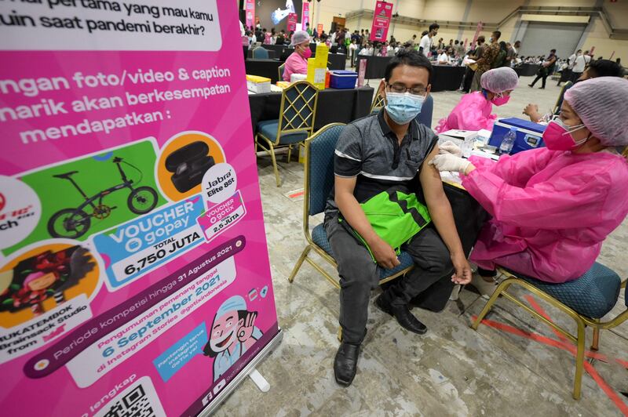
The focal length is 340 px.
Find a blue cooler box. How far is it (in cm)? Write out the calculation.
Position in the image: (523, 134)
Opposite edges: (493, 132), (542, 135)
Size in the image = √((542 - 493)² + (135 - 132)²) = 49 px
Physical size ≈ 23.0 cm
Distance from the camera = focal length × physical size / size in the image = 340 × 23.0 / 49 = 159.6 cm
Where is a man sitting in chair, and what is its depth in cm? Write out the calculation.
Position in the image: (391, 188)
Opposite edges: (348, 383), (405, 49)
Size in the image = √((405 - 348)² + (383 - 49)²) = 339 px
Physical size ≈ 127.0 cm
Distance from the camera = focal length × physical size / size in the image = 340 × 127.0 / 339 = 127.4 cm
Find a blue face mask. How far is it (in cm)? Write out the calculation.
Position in the image: (403, 106)
Opposite edges: (385, 107), (422, 104)
Size in the image = √((422 - 385)² + (107 - 104)²) = 37 px
Physical size ≈ 13.4 cm
Distance from the camera = focal length × physical size / size in the image = 340 × 13.4 / 37 = 123.1 cm
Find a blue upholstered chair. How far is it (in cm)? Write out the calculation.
Position in the image: (318, 203)
Opposite edges: (310, 137), (338, 288)
Size in the image = √((338 - 310)² + (288 - 137)²) = 154 px
Physical size ≈ 60.9 cm
Distance from the camera = focal length × physical size / size in the image = 340 × 60.9 / 154 = 134.5 cm
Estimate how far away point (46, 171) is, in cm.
64.4
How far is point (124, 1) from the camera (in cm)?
66.2
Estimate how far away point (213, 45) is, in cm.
79.4
